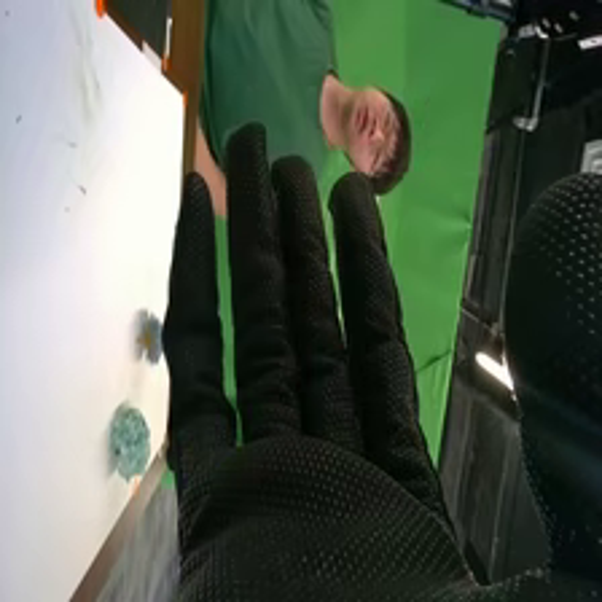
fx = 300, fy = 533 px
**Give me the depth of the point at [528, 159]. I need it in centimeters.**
219cm

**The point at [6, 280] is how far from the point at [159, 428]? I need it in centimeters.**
27cm

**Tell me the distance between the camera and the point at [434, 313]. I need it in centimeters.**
141cm

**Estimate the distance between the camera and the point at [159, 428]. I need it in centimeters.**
43cm

